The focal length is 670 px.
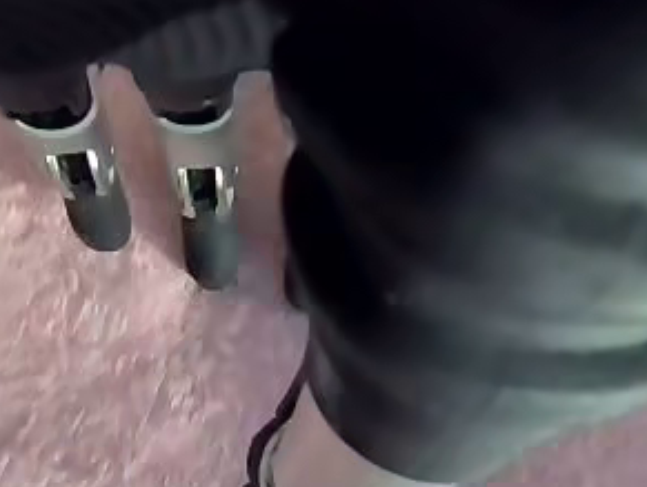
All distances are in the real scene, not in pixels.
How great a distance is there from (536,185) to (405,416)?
0.04m

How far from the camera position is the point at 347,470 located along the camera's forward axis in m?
0.10

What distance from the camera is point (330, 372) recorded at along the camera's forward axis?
0.09m

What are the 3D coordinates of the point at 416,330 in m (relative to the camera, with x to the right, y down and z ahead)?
(0.011, 0.010, 0.078)

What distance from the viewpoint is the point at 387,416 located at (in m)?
0.09

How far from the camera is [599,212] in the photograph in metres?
0.07

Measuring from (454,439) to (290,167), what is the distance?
0.128 ft

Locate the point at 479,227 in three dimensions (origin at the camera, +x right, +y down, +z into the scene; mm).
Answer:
(14, -1, 62)

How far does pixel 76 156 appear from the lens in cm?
15.6

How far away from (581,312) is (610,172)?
17 mm

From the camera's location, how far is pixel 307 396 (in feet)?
0.32

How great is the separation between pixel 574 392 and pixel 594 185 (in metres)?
0.02

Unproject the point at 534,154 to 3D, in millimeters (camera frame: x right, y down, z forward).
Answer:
(16, -6, 53)

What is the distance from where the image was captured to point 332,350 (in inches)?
3.37

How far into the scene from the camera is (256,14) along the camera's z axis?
0.299 ft

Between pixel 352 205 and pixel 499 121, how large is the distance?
2.3 centimetres

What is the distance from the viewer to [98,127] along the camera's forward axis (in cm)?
15.2
